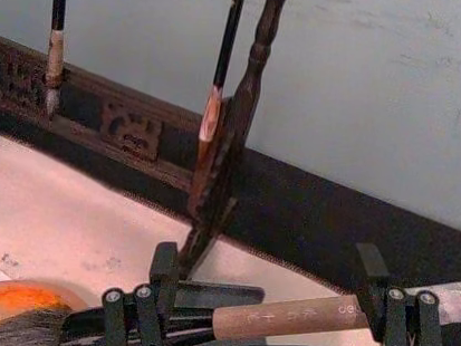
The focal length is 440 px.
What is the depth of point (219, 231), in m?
0.342
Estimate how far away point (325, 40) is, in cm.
42.5
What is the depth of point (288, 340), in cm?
27.9
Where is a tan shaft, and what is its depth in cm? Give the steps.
Pixel: (339, 313)
Edges: (288, 301), (291, 334)
Apparent size = √((291 - 288)² + (334 - 301)²) = 33 px
Physical size ≈ 1.3 cm
Distance = focal length · physical size / apparent size = 440 · 1.3 / 33 = 17.3 cm
